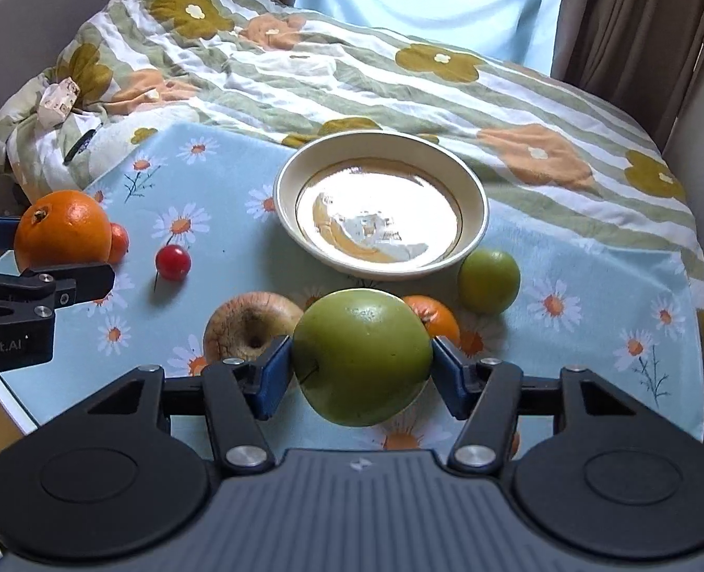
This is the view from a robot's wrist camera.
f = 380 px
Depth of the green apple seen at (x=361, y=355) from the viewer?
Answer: 122 millimetres
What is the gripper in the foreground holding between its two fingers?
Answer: a green fruit
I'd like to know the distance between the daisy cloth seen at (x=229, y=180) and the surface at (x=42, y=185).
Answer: 706 millimetres
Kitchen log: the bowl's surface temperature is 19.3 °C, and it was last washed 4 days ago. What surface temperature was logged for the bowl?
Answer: 19.3 °C
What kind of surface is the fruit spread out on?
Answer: a light blue daisy-print cloth
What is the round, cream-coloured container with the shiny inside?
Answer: bowl
